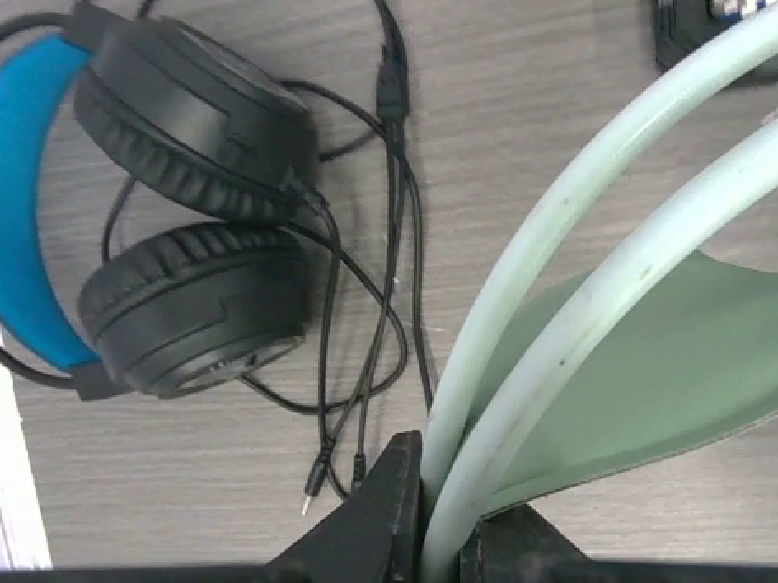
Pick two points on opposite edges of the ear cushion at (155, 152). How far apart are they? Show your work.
Actual size ≈ 9.0 cm
Opposite edges: (73, 102), (274, 225)
Size in the image = √((274 − 73)² + (225 − 102)²) = 236 px
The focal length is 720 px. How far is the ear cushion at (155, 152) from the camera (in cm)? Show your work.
Distance = focal length × actual size ÷ size in the image = 720 × 9.0 ÷ 236 = 27.5 cm
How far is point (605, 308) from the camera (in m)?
0.09
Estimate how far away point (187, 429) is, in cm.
39.9
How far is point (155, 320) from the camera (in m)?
0.28
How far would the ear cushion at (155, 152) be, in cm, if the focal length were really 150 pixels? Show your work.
Distance = focal length × actual size ÷ size in the image = 150 × 9.0 ÷ 236 = 5.7 cm
